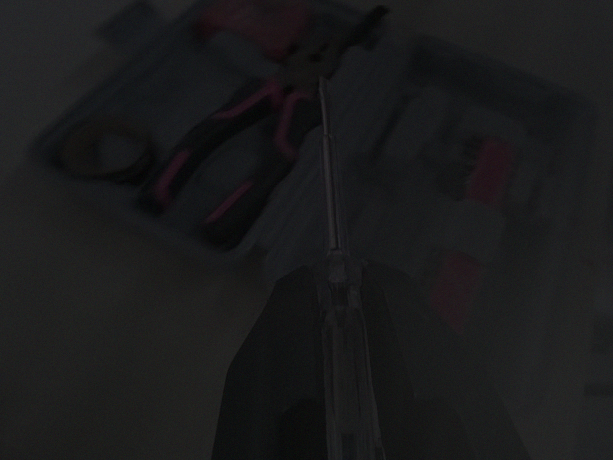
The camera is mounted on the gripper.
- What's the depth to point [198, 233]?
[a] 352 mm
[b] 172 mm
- b
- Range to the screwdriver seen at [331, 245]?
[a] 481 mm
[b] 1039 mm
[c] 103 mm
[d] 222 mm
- c
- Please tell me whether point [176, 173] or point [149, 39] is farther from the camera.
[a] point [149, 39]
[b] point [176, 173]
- a
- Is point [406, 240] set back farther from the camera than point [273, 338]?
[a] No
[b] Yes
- b
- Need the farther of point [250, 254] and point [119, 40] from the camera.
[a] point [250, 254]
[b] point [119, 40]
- b
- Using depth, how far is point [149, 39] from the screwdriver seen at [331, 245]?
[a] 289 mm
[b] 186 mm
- b
